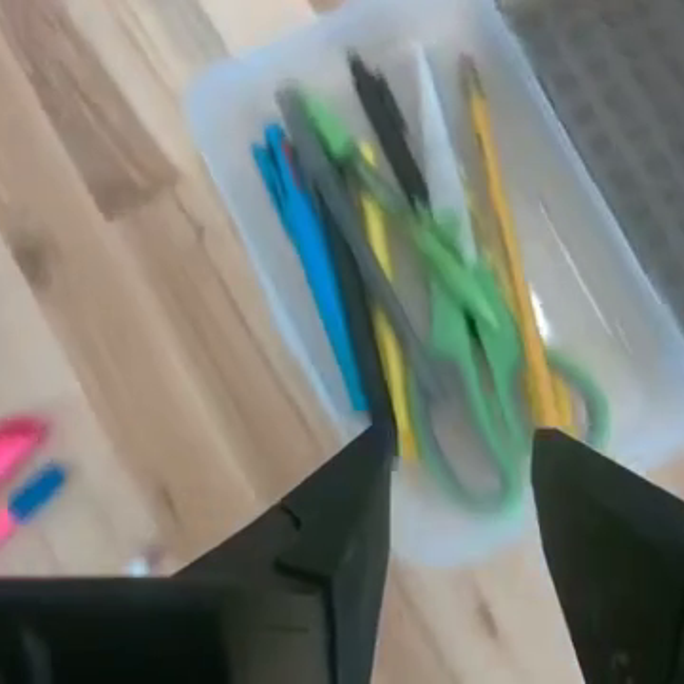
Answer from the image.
From the camera's view, which side of the yellow pencil near column 502, row 227 should you push, right or left, to slide it away from the black pen near column 380, row 118? left
Scanning the photo bottom row first and moving up, which gets encountered later, the black pen near column 380, row 118 or the blue pen near column 308, row 255? the black pen
If the robot visits the black pen near column 380, row 118 first and then the yellow pencil near column 502, row 227, which way does it travel between them, right or left? right
If a sheet were pulled sideways across the picture so it covered the green-handled scissors near column 466, row 333 before the blue pen near column 308, row 255, which side would it come from, right or left? right
If the green-handled scissors near column 466, row 333 were pushed directly toward the centre of the photo, which way would it move in the image, right or left? left
